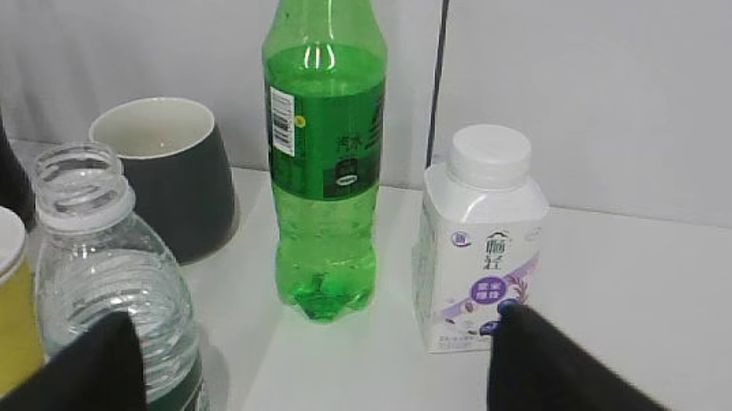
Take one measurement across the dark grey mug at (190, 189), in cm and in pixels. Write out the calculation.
Actual size ≈ 11.0 cm
Opposite edges: (135, 101), (224, 241)
Size in pixels = √((224 − 135)² + (241 − 101)²) = 166 px
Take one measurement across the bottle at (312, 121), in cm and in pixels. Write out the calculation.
Actual size ≈ 5.6 cm
Opposite edges: (266, 121), (380, 121)
Size in pixels = 380 − 266 = 114 px
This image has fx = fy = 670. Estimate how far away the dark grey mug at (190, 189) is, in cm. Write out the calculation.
Distance from the camera = focal length × actual size / size in pixels = 670 × 11.0 / 166 = 44.4 cm
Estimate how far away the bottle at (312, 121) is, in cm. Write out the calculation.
Distance from the camera = focal length × actual size / size in pixels = 670 × 5.6 / 114 = 32.9 cm
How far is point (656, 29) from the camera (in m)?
0.411
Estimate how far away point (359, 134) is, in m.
0.322
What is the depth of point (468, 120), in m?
0.472
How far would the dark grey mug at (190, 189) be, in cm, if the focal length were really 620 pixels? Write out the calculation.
Distance from the camera = focal length × actual size / size in pixels = 620 × 11.0 / 166 = 41.1 cm
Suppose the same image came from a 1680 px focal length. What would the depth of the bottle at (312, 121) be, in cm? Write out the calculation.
Distance from the camera = focal length × actual size / size in pixels = 1680 × 5.6 / 114 = 82.5 cm
